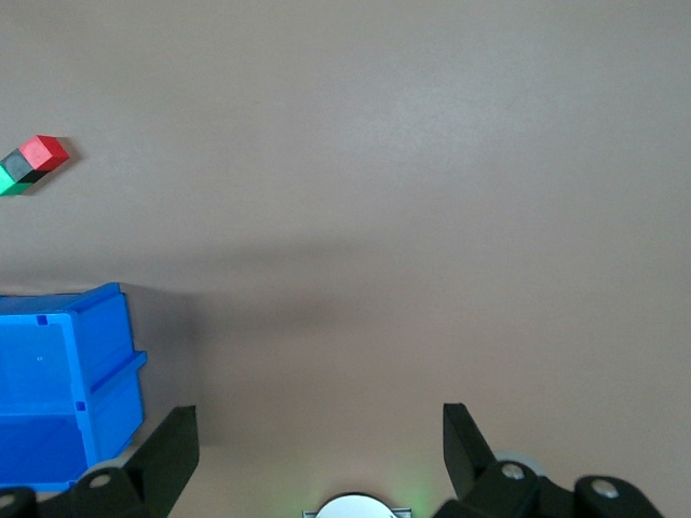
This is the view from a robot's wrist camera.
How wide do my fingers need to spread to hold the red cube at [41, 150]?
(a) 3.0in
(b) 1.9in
b

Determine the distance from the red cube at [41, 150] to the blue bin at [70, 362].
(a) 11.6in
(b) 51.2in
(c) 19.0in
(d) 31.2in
a

